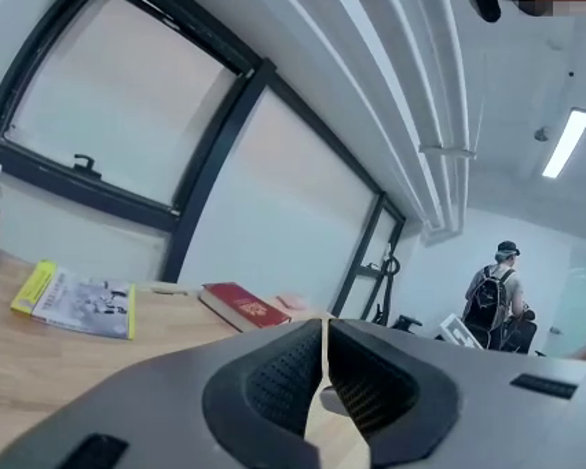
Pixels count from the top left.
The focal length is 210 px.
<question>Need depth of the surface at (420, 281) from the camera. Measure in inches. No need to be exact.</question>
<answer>Roughly 122 inches from the viewpoint.</answer>
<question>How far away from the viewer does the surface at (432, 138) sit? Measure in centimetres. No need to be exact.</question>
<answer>Close to 119 centimetres.</answer>
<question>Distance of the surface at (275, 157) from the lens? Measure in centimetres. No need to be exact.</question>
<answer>The depth is 122 centimetres.</answer>
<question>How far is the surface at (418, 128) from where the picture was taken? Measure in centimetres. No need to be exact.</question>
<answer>The surface at (418, 128) sits about 117 centimetres away.</answer>
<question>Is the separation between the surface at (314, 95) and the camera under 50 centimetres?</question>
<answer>No</answer>
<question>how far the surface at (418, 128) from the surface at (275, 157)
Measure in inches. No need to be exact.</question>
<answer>Around 40 inches.</answer>
